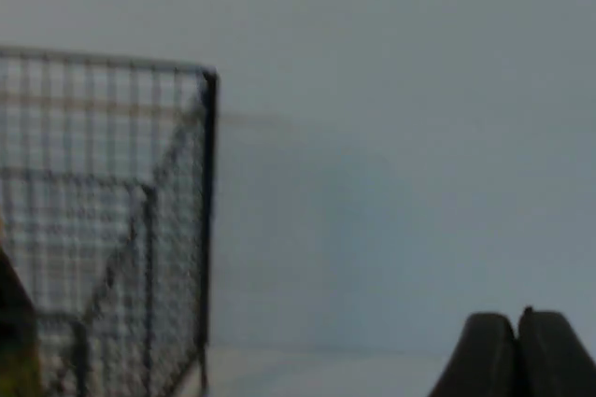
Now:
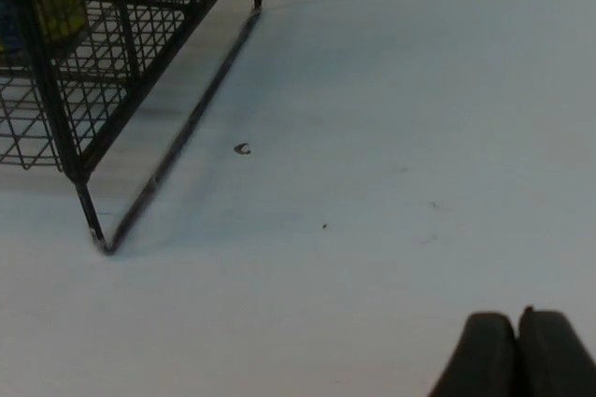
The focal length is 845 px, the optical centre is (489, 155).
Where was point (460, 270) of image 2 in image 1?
out of view
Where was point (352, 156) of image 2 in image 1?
out of view
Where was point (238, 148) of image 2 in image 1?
out of view
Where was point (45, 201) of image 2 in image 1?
out of view
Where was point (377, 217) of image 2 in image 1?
out of view
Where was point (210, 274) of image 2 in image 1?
out of view
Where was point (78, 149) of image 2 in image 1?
out of view
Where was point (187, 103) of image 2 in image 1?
out of view
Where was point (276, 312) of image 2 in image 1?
out of view
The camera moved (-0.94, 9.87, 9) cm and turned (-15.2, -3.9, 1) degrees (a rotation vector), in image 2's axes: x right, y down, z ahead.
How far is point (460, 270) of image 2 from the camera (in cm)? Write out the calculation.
In image 1: out of view, so can't triangulate
Depth by eye ≈ 35.0 cm
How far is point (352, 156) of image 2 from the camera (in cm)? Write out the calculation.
In image 1: out of view, so can't triangulate
Depth by eye ≈ 41.2 cm
